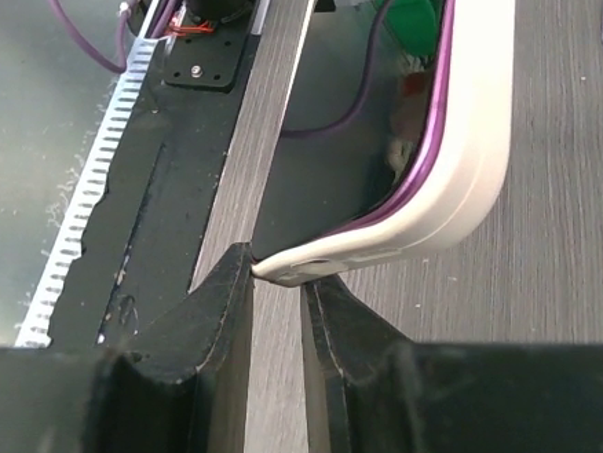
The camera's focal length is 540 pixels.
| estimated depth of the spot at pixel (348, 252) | 9 cm |
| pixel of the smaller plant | not found |
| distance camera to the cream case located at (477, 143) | 8 cm |
